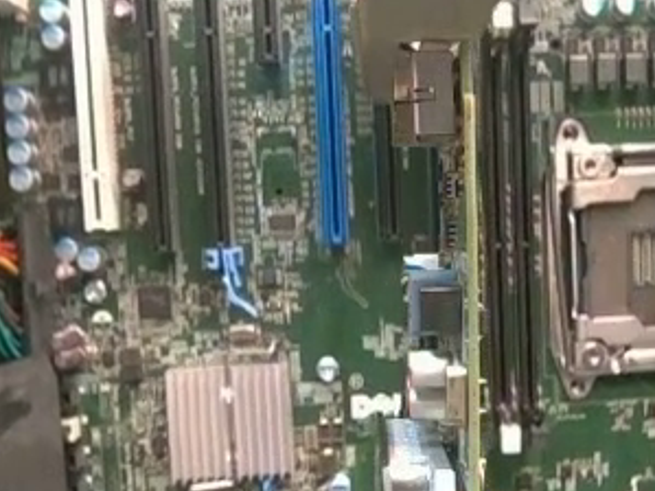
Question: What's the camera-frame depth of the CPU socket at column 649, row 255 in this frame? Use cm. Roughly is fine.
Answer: roughly 31cm

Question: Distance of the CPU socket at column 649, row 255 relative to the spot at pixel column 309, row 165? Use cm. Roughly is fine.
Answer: roughly 13cm

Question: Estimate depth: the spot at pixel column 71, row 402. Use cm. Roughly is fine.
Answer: roughly 31cm

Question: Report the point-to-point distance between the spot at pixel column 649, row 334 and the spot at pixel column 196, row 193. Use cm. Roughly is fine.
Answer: roughly 17cm

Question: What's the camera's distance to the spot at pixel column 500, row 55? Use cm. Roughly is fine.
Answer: roughly 31cm

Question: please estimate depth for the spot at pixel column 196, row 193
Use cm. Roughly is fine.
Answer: roughly 32cm

